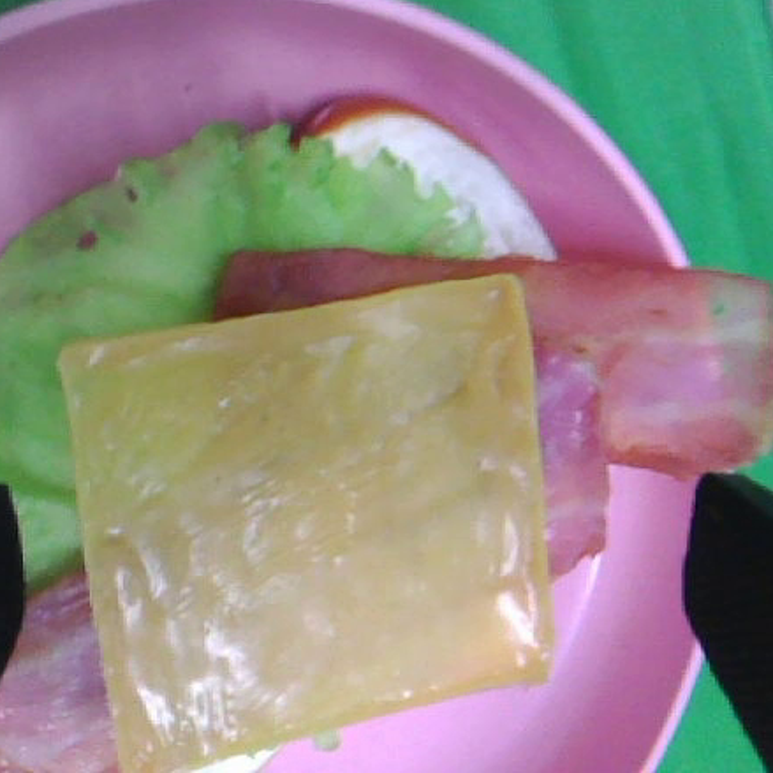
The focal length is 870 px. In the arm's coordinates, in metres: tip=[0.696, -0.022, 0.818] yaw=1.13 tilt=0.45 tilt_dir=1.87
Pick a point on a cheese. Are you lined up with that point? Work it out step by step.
Cheese: at (309, 483)
Spot straight below the gripper: (270, 466)
Offset right in the picture: about 0.008 m
Offset up in the picture: about -0.004 m
Picture right, in the arm's axes = (cos(yaw), sin(yaw)) = (cos(1.13), sin(1.13)) = (0.427, 0.904)
Picture up, in the arm's axes = (-sin(yaw), cos(yaw)) = (-0.904, 0.427)
Move = offset right * picture right + offset up * picture up = 0.008 * (0.427, 0.904) + (-0.004) * (-0.904, 0.427) = (0.007, 0.006) m
New position = tip + move = (0.696, -0.022) + (0.007, 0.006) = (0.703, -0.016) m
Length of the move = sqrt(0.007^2 + 0.006^2) = 0.009 m
Lined up (within 0.02 m)? 0.009 < 0.02, so yes
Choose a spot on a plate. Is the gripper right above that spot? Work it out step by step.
Plate: at (23, 111)
Spot straight below the gripper: (270, 466)
Offset right in the picture: about -0.042 m
Offset up in the picture: about 0.063 m
Picture right, in the arm's axes = (cos(yaw), sin(yaw)) = (cos(1.13), sin(1.13)) = (0.427, 0.904)
Picture up, in the arm's axes = (-sin(yaw), cos(yaw)) = (-0.904, 0.427)
Move = offset right * picture right + offset up * picture up = -0.042 * (0.427, 0.904) + 0.063 * (-0.904, 0.427) = (-0.075, -0.011) m
New position = tip + move = (0.696, -0.022) + (-0.075, -0.011) = (0.621, -0.033) m
Length of the move = sqrt((-0.075)^2 + (-0.011)^2) = 0.076 m
Lined up (within 0.02 m)? 0.076 >= 0.02, so no
